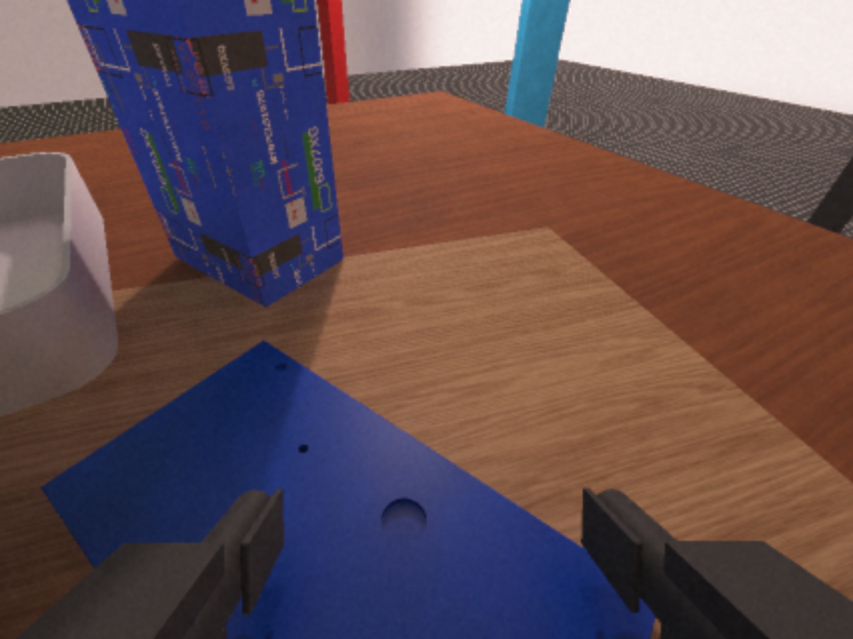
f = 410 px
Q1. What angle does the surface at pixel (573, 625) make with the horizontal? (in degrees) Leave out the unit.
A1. 0

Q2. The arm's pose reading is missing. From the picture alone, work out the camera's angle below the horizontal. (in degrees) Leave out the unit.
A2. 40

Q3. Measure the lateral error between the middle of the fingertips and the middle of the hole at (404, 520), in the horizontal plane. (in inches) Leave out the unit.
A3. 0.5

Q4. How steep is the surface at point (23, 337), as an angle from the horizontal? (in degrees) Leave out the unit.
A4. 90

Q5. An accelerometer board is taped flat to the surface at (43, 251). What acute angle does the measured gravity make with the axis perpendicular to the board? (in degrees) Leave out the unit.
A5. 0

